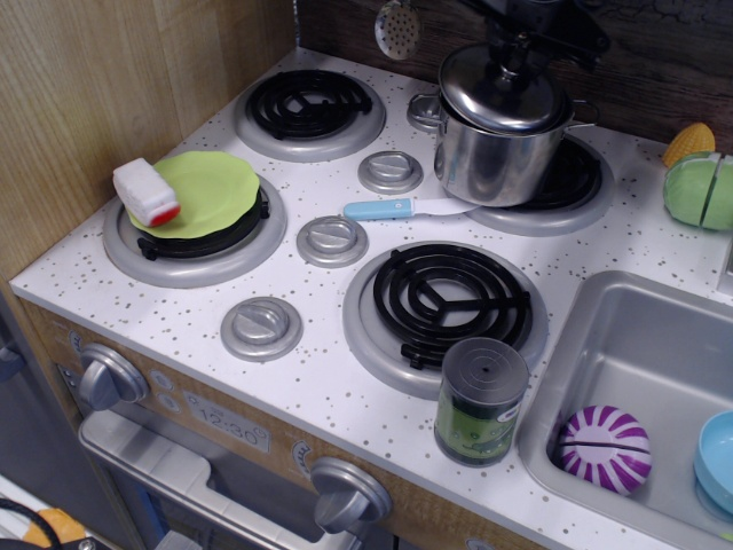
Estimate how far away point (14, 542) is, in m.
0.264
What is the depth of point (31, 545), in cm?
26.3
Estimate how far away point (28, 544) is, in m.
0.263
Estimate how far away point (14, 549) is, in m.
0.262
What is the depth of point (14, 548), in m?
0.262
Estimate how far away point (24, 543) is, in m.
0.263
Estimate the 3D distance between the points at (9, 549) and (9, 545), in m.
0.001
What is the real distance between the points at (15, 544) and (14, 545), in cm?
0.1
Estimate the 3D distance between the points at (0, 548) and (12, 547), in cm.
0.4
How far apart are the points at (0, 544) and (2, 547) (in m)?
0.001
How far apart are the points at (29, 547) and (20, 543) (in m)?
0.004
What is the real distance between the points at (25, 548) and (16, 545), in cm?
0.4
